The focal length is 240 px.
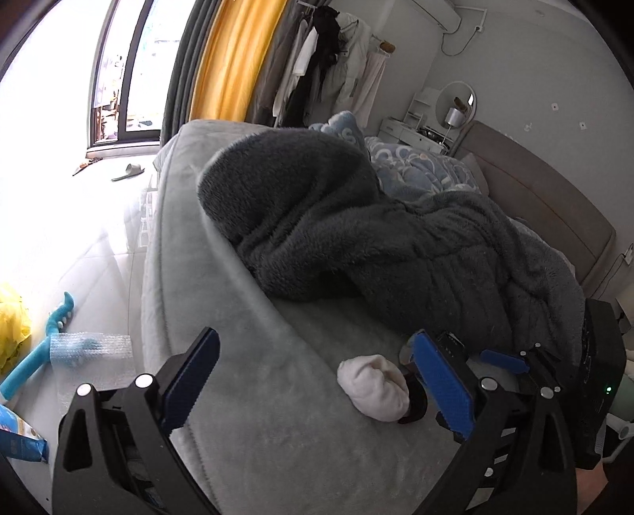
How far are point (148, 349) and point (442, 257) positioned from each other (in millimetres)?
406

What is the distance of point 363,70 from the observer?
143.0cm

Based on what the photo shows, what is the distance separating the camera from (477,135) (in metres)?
1.513

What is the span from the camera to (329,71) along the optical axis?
1412 millimetres

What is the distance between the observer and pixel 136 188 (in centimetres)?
108.9

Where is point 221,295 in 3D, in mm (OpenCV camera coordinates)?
(-106, 37, 261)

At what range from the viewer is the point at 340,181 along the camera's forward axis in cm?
28.9

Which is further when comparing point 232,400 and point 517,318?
point 517,318

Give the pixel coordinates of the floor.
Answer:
[99,254]

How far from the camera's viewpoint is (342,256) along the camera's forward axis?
23.5 centimetres

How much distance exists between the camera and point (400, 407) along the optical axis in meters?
0.177

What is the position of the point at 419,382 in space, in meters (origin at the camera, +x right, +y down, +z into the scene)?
(0.120, 0.138, 0.237)

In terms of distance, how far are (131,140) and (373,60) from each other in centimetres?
210.0

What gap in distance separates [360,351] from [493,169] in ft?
6.298

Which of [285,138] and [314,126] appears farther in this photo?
[314,126]

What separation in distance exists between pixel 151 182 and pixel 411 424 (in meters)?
1.600

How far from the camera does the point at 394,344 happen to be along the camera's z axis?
29.4 cm

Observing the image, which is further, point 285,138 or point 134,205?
point 134,205
